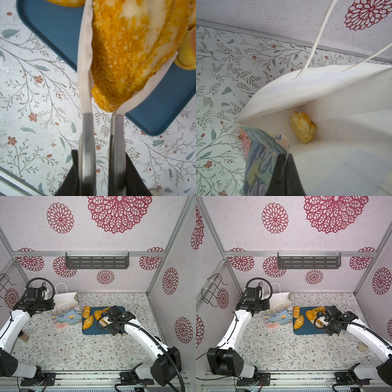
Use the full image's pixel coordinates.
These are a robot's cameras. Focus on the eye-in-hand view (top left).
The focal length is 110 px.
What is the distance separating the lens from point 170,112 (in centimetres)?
25.9

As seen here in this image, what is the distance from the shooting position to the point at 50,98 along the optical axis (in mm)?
231

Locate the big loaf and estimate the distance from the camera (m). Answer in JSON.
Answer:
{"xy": [126, 50], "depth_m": 0.077}

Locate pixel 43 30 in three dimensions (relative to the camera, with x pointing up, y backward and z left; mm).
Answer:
(117, -204, 100)

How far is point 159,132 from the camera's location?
0.257 m

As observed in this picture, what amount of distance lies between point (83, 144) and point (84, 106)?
0.072ft

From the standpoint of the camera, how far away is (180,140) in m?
0.280

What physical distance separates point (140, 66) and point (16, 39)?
23.7 centimetres

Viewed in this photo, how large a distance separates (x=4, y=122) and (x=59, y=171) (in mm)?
153

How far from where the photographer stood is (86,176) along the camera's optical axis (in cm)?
6.4

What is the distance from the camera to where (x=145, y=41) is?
72 millimetres

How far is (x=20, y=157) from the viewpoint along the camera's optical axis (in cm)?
24.4

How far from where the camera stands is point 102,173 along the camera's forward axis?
0.270 meters

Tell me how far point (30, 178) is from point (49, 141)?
0.301ft

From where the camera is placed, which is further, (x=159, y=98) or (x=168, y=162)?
(x=168, y=162)

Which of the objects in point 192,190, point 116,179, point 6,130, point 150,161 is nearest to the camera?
point 116,179

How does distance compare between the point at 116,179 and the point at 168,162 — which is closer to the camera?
the point at 116,179

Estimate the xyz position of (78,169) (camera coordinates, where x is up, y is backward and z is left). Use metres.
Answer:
(-0.041, -0.069, 0.012)
